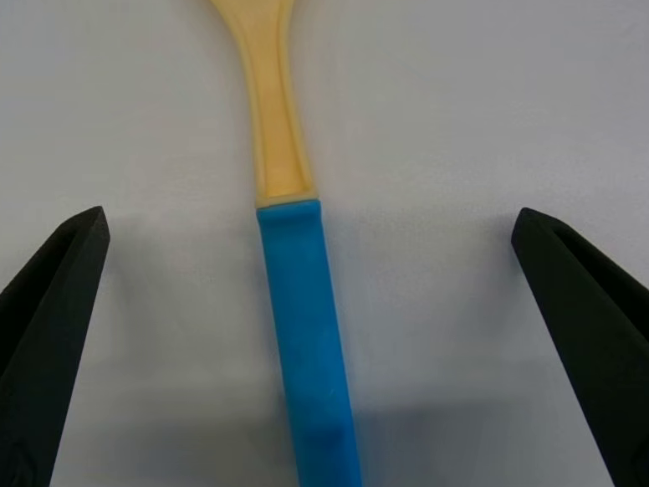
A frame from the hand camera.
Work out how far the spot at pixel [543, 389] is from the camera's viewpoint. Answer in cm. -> 13.8 cm
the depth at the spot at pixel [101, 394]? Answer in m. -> 0.133 m
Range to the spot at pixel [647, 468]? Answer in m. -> 0.082 m
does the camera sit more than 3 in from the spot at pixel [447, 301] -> yes
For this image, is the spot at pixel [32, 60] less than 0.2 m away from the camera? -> yes
